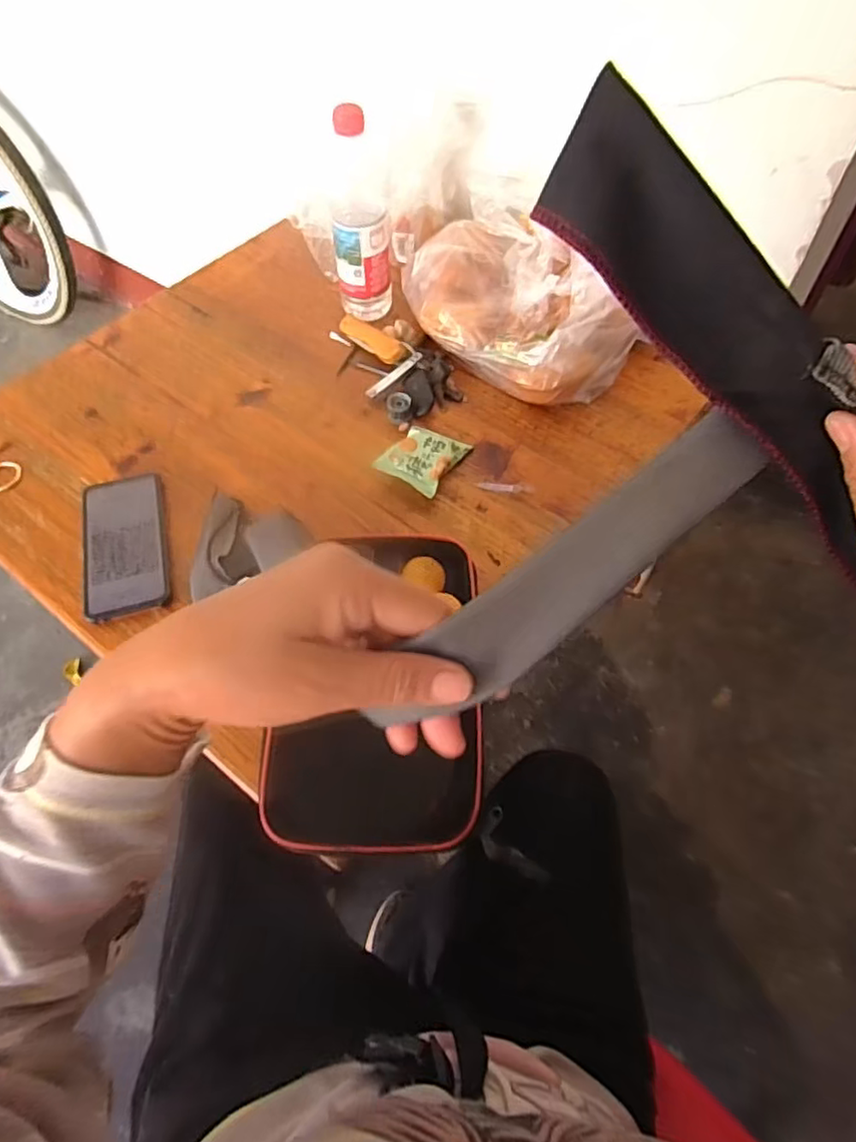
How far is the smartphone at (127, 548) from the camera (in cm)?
61.7
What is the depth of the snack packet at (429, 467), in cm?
66.2
